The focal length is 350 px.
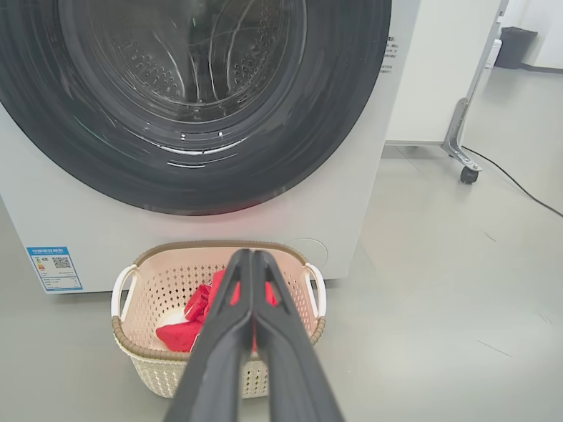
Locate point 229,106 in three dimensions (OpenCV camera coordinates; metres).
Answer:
(-0.074, -0.151, 0.508)

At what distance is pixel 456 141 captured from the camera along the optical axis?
131.0 cm

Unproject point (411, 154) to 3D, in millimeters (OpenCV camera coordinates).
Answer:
(479, -208, 1345)

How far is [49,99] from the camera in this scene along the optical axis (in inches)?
16.40

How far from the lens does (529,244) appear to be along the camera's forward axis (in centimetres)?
100.3

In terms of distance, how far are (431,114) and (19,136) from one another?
1201 millimetres

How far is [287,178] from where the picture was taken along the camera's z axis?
1.655 feet

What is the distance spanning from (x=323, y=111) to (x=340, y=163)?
11.5cm

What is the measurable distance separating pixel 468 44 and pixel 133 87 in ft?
3.544

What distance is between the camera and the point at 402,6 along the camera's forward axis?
0.450 m

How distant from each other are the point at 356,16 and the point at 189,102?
24.4 centimetres

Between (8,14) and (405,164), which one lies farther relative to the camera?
(405,164)

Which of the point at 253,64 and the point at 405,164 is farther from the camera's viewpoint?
the point at 405,164

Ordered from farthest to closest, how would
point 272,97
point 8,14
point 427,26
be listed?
point 427,26 → point 272,97 → point 8,14

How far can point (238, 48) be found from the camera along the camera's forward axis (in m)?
0.478

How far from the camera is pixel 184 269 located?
0.583m

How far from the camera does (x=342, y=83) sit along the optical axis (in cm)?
45.4

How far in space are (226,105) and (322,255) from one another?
0.334 metres

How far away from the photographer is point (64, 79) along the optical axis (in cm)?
41.9

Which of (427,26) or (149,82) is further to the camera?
(427,26)

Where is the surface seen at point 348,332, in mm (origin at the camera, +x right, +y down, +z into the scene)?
(130, 240, 693)

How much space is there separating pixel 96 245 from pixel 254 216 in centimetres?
27.8

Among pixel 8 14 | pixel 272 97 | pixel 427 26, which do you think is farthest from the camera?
pixel 427 26
